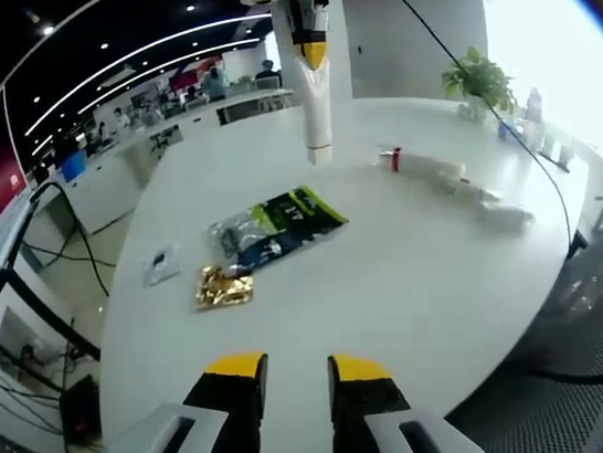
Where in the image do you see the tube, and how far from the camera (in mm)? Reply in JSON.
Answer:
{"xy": [318, 120], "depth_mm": 341}

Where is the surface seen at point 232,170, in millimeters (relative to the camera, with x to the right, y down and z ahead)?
(-147, -122, 479)

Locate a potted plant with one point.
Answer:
(476,76)

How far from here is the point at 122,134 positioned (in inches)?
133.53

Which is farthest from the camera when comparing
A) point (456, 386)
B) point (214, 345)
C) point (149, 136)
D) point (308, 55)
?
point (149, 136)

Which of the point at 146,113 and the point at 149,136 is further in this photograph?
the point at 146,113

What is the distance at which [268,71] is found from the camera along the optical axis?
10.739 ft

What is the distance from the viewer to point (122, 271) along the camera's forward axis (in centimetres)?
27.7

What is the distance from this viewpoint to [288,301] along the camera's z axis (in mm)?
209

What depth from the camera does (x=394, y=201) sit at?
0.312 m

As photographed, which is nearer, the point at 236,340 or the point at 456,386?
the point at 456,386

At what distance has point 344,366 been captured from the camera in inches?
3.40

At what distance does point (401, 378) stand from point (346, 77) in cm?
304.2

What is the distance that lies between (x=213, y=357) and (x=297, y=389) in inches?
3.14

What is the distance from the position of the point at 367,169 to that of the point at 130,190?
103.12 inches

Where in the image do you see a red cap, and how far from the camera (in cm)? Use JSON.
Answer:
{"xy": [397, 159], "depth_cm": 36.7}

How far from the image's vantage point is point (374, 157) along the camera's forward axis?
0.439 m

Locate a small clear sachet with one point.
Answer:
(161,266)

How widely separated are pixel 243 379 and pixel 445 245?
25.1 cm

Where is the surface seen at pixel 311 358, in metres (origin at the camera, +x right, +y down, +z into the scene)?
(0.009, 0.103, 0.163)

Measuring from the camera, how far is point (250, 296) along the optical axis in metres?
0.217

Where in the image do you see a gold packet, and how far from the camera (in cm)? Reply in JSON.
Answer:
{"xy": [223, 287], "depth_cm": 22.9}

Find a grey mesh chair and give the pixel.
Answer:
(586, 336)
